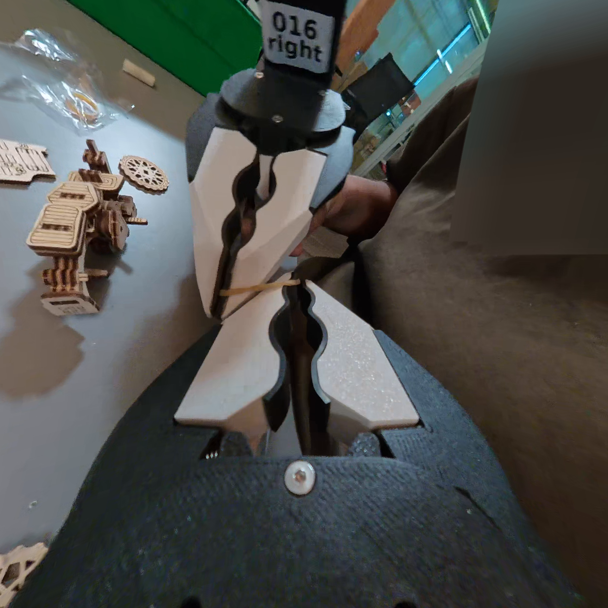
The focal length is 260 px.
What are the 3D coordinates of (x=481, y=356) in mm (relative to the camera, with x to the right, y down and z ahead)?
(91, 27, 130)

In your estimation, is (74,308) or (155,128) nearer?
(74,308)

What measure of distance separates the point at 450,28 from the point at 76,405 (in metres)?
6.743

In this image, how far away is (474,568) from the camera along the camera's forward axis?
4.0 cm

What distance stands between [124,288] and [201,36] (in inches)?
12.33

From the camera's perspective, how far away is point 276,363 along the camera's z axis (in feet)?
0.264

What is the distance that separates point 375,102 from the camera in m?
1.842

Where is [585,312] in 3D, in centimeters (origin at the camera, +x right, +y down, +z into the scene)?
(12.9, 0.4, 11.7)

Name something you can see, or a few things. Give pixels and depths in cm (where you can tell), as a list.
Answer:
- loose wooden gear wheel (143, 171): 19.8 cm
- green bin (164, 33): 27.2 cm
- part-built wooden model (75, 227): 10.7 cm
- clear plastic bag (56, 82)
- thin yellow rubber band (260, 288)

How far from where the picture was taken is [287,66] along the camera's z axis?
0.156 m

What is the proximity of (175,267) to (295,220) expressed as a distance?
4.13 inches

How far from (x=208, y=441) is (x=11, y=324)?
0.116 metres

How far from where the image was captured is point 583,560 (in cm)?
9.5

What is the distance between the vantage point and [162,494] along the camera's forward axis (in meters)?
0.048

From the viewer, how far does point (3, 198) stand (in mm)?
129

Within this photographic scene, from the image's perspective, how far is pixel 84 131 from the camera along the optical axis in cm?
18.2

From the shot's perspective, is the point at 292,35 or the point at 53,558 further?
the point at 292,35

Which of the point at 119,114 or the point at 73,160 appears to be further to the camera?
the point at 119,114
